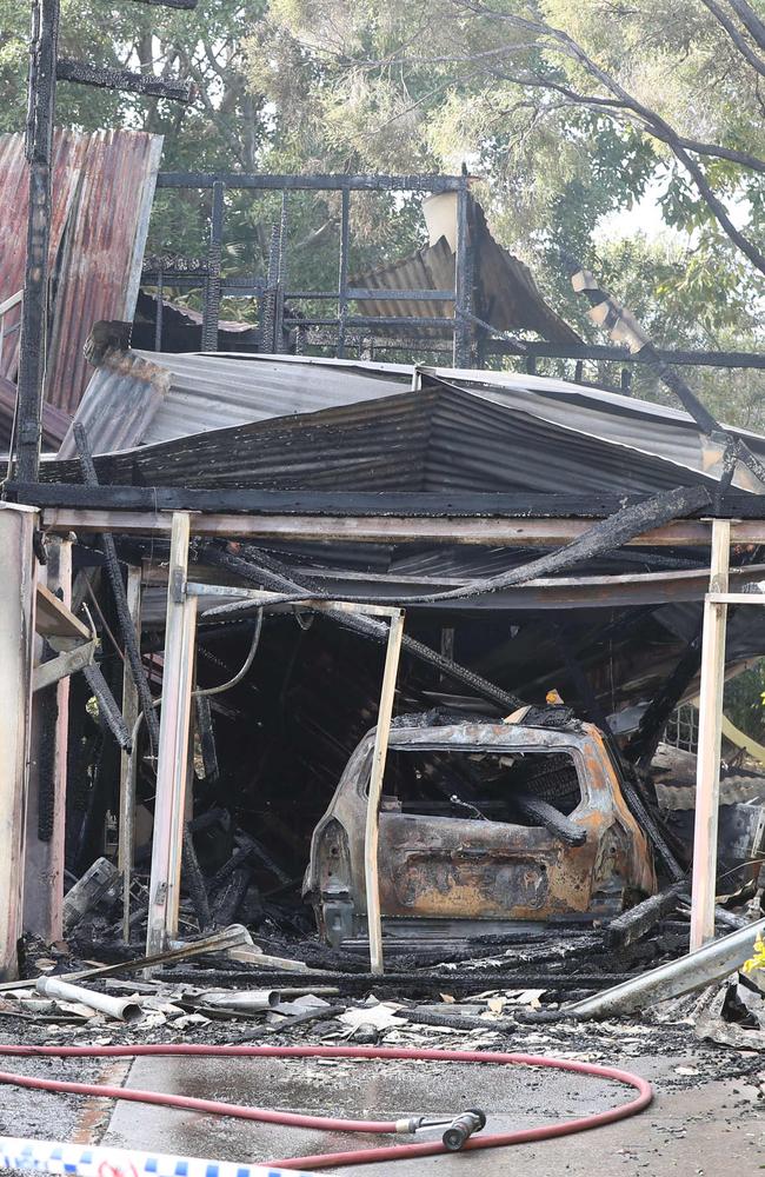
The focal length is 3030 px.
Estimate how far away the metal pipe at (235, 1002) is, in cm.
1539.8
